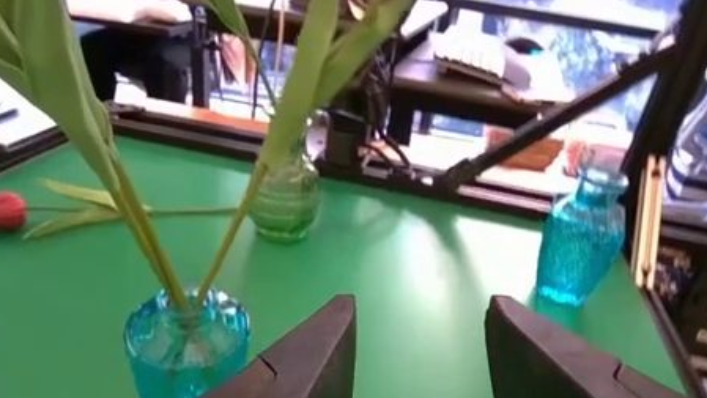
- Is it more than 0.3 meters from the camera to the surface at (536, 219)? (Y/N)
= Y
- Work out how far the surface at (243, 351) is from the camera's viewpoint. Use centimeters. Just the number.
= 30.1
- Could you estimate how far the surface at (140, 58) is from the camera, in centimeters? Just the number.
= 252.0
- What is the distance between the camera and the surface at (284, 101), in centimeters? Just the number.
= 24.9
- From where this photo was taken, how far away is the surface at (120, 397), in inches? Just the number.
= 13.3
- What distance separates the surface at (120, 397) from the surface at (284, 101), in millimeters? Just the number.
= 236
